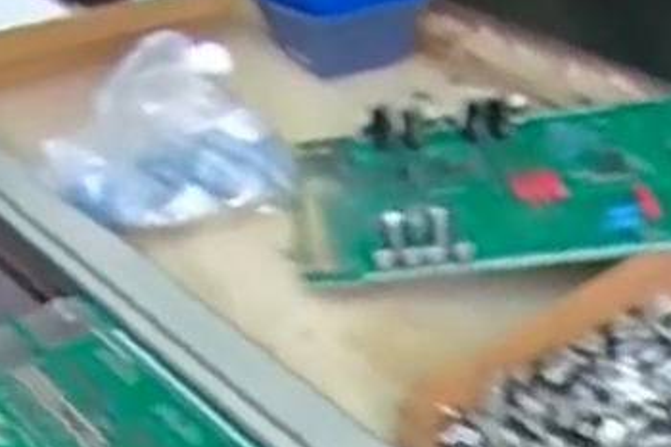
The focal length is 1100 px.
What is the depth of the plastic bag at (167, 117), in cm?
78.3
